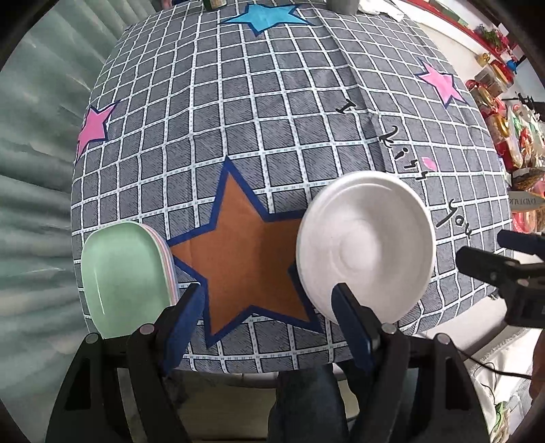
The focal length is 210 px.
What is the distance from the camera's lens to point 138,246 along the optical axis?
0.19 meters

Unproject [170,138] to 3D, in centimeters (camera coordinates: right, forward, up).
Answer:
(-12.7, 22.8, 11.7)

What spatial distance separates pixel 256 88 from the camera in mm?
228

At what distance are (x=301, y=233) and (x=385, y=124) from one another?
0.19m

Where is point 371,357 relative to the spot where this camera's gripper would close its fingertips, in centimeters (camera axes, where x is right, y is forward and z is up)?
(3.7, -7.1, -1.2)

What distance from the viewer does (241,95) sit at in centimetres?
22.8

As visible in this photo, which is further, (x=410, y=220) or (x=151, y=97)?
(x=151, y=97)

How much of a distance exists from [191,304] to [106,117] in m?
0.37

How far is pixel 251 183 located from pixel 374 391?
0.21m

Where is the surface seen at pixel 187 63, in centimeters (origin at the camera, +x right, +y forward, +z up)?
(-13.2, 23.8, 26.8)

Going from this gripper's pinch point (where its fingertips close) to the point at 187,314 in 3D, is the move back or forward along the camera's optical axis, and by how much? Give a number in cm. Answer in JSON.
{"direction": "back", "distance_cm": 4.2}

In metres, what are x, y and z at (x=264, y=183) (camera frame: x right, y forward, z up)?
(-0.005, 0.217, 0.049)

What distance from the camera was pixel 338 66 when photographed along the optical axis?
225 mm

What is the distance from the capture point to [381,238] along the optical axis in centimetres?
19.4

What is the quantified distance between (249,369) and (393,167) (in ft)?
0.94

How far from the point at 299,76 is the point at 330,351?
0.34 meters

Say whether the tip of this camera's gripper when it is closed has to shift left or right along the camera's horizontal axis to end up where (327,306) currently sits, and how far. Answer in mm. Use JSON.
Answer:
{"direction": "right", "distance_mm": 47}

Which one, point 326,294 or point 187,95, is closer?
point 326,294

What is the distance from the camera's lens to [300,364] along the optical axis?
0.640 ft

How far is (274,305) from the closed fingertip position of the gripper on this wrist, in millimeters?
86

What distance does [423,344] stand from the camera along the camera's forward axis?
0.197ft

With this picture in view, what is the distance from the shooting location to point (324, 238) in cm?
18.6

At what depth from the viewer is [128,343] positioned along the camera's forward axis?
0.06 metres

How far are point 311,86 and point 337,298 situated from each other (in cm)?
25.8

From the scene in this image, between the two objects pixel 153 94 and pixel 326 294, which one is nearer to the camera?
pixel 326 294
